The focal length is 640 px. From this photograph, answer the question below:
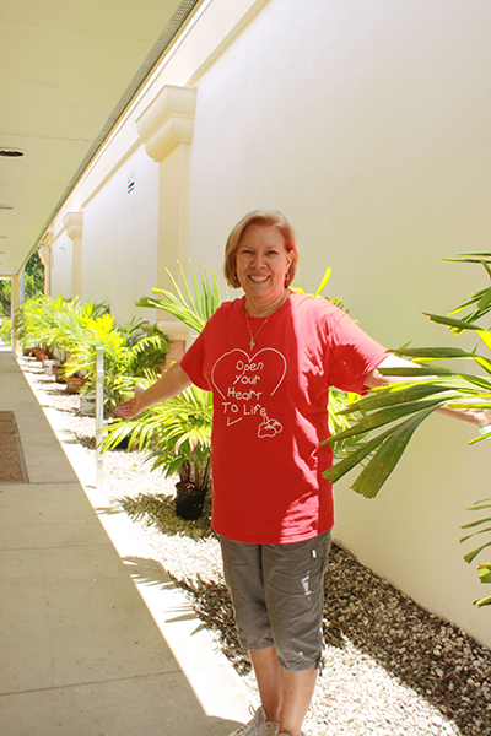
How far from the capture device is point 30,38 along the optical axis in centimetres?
408

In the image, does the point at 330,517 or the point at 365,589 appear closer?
the point at 330,517

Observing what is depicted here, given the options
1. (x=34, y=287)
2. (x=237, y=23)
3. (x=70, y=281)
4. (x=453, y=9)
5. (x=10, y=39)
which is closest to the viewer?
(x=453, y=9)

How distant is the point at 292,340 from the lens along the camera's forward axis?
6.59ft

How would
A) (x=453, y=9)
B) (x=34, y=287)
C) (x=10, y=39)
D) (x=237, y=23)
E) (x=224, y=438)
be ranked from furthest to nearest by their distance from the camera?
(x=34, y=287)
(x=237, y=23)
(x=10, y=39)
(x=453, y=9)
(x=224, y=438)

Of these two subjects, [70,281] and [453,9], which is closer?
[453,9]

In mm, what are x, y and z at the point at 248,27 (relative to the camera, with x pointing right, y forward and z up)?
(27, 5734, 3050)

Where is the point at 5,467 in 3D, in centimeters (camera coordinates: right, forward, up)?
(-231, 617, -96)

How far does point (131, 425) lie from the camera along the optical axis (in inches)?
176

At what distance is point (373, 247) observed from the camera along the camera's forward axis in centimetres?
372

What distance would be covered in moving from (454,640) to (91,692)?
5.30 feet

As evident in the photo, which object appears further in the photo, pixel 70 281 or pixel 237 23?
pixel 70 281

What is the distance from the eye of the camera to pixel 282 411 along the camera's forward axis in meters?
1.96

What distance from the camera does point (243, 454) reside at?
2004 millimetres

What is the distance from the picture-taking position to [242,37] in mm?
5891

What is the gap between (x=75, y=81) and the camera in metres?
4.87

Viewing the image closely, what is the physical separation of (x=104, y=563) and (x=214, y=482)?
2.09 m

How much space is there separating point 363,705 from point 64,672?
125cm

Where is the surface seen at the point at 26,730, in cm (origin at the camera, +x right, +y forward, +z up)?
(-80, 232, -132)

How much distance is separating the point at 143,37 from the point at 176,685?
3.70 meters

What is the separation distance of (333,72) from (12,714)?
395 centimetres

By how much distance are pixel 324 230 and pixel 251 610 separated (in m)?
2.83

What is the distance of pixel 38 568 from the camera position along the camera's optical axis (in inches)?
150
